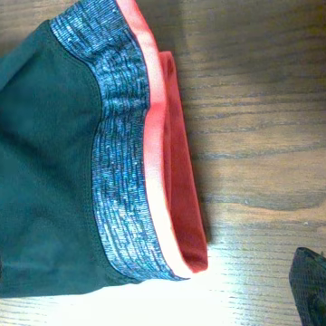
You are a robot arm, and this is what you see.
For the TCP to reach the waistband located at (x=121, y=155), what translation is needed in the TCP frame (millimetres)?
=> 14 mm left, 4 mm up, 85 mm forward
